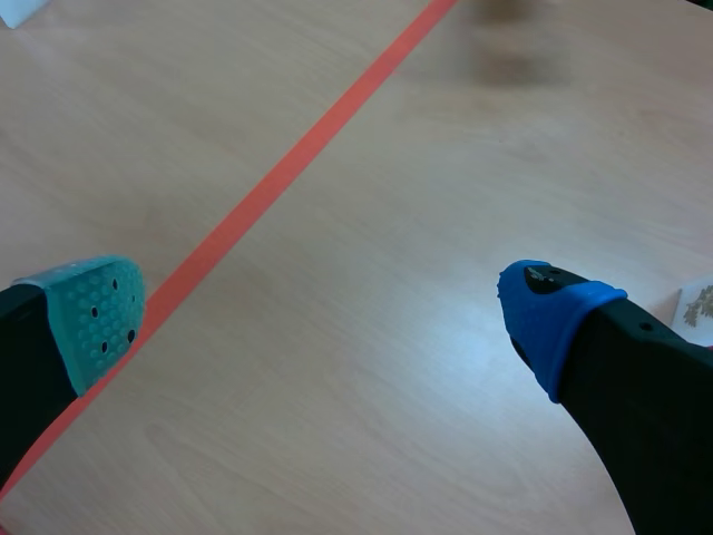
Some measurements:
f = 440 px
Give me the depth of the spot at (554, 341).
It's roughly 9.3 cm from the lens.

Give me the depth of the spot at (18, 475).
It's roughly 24.6 cm from the lens.

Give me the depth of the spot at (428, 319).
It's roughly 30.3 cm from the lens.

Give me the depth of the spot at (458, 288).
It's roughly 31.4 cm from the lens.

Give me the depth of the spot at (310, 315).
It's roughly 29.8 cm from the lens.

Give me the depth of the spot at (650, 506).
It's roughly 7.0 cm from the lens.

